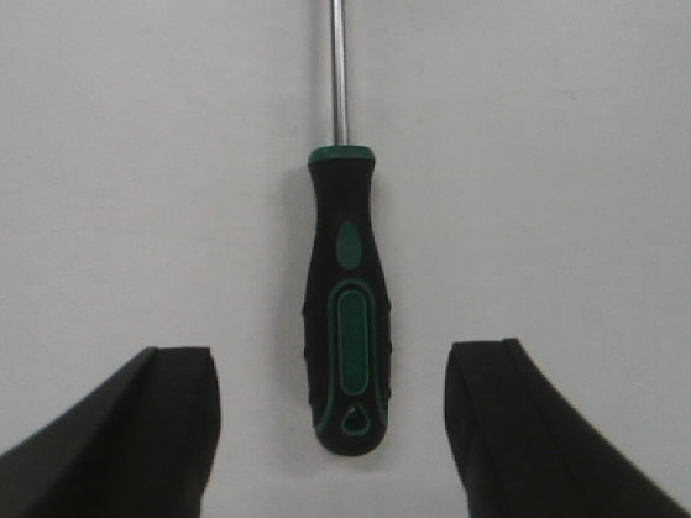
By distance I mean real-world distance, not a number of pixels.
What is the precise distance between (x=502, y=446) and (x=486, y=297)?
0.574 feet

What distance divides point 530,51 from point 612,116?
0.045 m

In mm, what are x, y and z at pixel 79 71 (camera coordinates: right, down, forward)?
(-104, -73, 234)

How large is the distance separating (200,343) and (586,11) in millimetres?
215

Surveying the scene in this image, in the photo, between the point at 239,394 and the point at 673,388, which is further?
the point at 673,388

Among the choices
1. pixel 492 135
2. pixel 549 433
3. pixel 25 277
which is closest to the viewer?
pixel 549 433

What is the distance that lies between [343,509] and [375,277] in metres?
0.096

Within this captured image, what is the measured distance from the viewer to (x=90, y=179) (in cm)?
23.4

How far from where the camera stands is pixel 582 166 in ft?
0.861

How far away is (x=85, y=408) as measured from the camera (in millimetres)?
88

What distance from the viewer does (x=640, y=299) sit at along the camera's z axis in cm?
26.5

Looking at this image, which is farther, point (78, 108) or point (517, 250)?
point (517, 250)

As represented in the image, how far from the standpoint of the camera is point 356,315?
0.212m

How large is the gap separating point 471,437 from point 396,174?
169mm

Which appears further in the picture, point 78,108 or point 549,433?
point 78,108

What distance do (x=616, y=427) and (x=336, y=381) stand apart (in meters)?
0.130

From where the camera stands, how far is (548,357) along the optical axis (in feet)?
0.849

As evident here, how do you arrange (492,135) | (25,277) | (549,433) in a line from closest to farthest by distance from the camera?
(549,433) < (25,277) < (492,135)

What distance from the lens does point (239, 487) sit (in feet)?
0.783

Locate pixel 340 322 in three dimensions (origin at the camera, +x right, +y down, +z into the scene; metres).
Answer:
(-0.002, 0.022, 0.211)

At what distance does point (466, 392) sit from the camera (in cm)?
9.7

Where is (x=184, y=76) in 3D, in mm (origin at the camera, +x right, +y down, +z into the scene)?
(-64, -73, 240)

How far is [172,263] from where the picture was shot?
23.8 cm
